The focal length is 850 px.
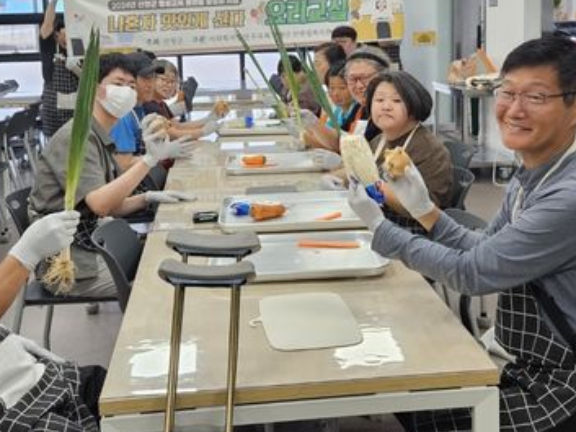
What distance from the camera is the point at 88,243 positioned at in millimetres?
2848

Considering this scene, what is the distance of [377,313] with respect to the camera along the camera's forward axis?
5.56 ft

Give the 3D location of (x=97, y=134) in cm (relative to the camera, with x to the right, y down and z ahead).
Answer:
(-68, -29, 302)

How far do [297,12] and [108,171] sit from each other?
3961 mm

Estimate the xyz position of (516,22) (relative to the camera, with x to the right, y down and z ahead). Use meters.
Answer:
(1.78, -1.52, 6.67)

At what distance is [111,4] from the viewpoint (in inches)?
255

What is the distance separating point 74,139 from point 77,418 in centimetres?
61

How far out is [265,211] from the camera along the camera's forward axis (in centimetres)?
249

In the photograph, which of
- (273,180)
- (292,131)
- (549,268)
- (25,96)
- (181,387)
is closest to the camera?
(181,387)

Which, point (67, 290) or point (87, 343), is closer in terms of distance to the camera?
point (67, 290)

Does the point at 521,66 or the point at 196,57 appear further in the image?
the point at 196,57

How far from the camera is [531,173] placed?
183cm

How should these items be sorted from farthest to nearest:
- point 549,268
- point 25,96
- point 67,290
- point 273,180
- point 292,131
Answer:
point 25,96 > point 292,131 > point 273,180 > point 67,290 > point 549,268

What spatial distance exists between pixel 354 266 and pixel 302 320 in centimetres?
32

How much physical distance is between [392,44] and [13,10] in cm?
511

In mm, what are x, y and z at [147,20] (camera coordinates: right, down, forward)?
(-1077, -1503, 6521)

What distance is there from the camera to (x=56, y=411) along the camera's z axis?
72.4 inches

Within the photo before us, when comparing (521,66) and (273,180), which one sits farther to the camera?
(273,180)

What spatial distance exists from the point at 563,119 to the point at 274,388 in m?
0.84

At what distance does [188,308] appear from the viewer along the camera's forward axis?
1.74 meters

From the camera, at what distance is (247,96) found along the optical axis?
28.4 feet

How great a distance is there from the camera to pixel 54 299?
2781 millimetres

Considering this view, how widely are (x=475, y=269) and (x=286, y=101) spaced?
3.79 meters
